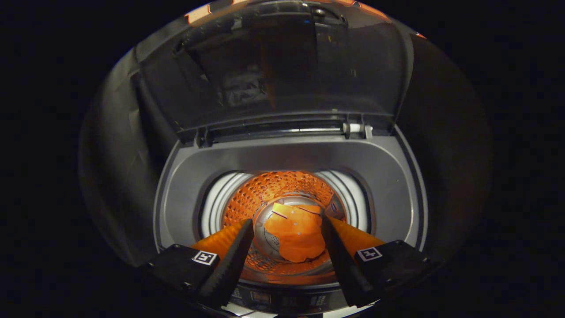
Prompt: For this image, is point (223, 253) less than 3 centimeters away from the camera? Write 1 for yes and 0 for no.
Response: 0

